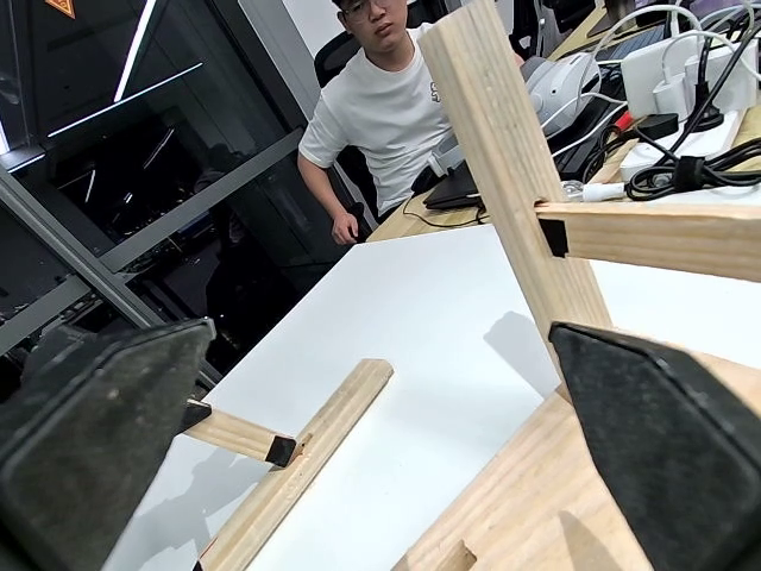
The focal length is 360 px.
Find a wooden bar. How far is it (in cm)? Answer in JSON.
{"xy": [698, 238], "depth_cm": 12.8}
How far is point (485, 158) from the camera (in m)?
0.17
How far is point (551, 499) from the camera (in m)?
0.19
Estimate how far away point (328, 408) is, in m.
0.35
